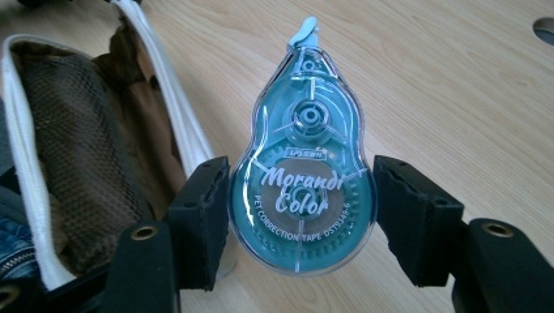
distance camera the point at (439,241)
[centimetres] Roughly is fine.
7 cm
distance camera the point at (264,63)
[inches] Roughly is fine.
12 in
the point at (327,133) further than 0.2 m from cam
nope
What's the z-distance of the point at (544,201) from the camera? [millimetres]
237 mm
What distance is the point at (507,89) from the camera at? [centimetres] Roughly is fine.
29 cm
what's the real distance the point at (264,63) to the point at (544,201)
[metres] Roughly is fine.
0.28 m
